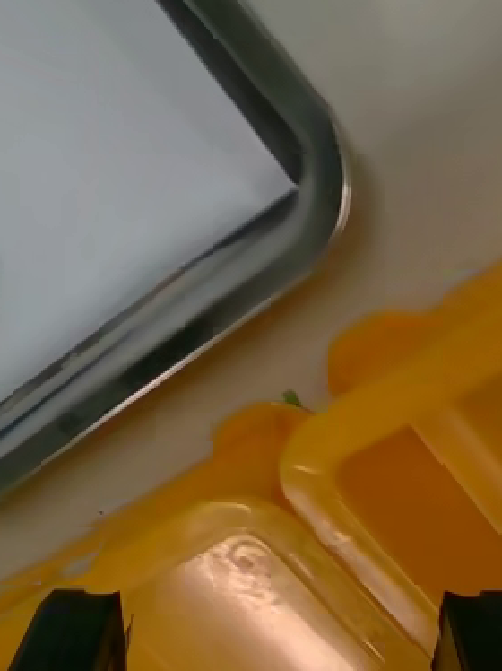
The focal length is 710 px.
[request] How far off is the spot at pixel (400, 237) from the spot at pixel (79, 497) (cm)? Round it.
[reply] Around 18 cm, point to point.
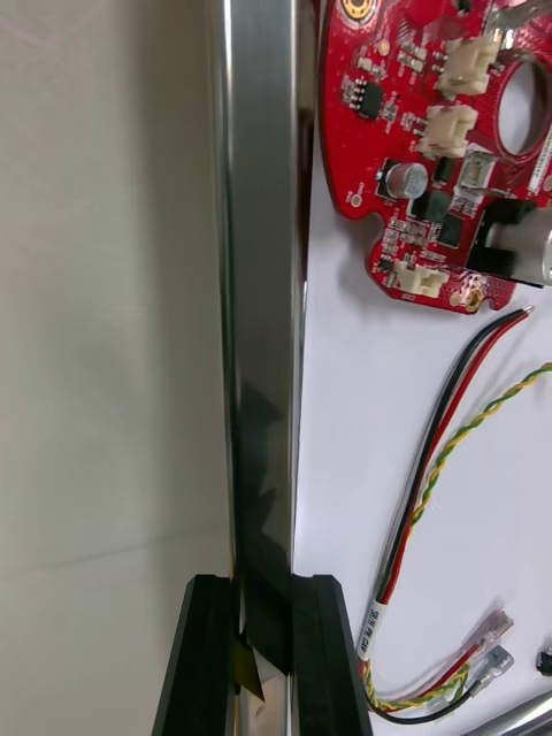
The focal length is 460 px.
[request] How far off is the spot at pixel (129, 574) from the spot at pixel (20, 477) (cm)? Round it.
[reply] Around 5 cm, point to point.
